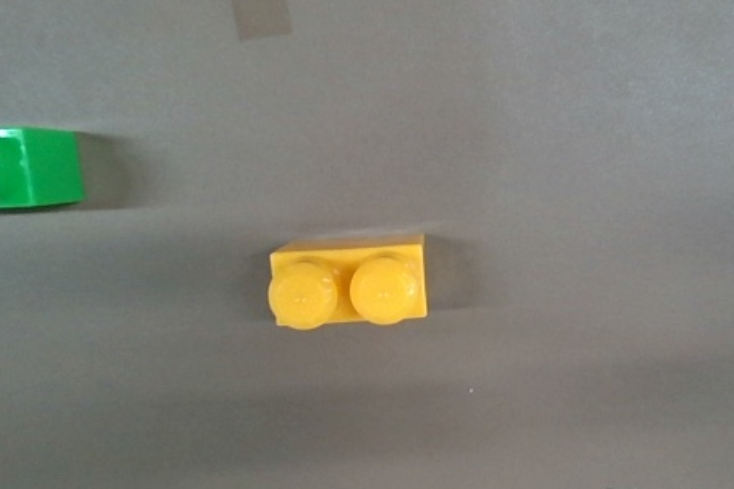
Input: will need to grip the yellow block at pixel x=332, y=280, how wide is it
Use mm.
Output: 34 mm
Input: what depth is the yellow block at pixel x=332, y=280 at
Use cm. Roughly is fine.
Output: 24 cm
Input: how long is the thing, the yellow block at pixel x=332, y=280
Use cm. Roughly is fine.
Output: 6 cm
